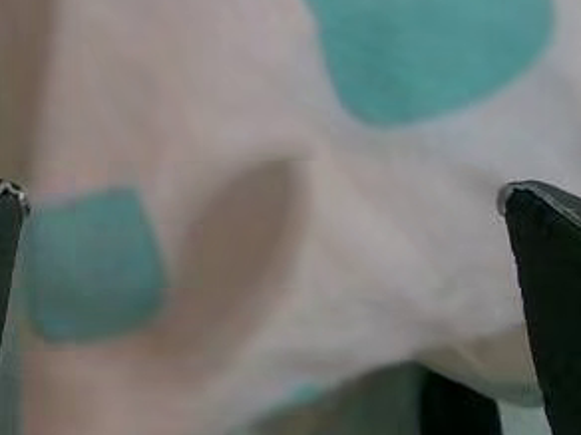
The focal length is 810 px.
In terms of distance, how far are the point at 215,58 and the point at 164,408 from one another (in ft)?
0.27

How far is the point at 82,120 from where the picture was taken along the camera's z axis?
172 millimetres

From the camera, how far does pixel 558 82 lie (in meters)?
0.17

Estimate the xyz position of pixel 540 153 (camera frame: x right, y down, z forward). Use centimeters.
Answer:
(5.1, -1.3, 17.1)

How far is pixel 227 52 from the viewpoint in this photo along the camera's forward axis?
0.542 feet

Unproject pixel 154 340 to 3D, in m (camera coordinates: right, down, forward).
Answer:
(-0.031, 0.028, 0.187)

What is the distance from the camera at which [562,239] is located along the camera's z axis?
10.3 cm

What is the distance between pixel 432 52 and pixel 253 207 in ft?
0.16

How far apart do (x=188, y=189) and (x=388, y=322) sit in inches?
2.08

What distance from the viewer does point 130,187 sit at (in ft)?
0.57

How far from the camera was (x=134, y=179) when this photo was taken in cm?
17.4

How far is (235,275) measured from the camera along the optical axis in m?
0.18

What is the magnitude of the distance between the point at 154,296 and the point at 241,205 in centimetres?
3.0

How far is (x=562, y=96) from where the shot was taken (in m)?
0.17

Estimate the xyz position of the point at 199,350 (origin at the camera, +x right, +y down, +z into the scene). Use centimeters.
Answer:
(-2.1, 2.9, 18.4)

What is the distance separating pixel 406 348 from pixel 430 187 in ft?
0.14

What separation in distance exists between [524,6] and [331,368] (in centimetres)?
8.9

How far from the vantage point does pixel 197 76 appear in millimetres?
166
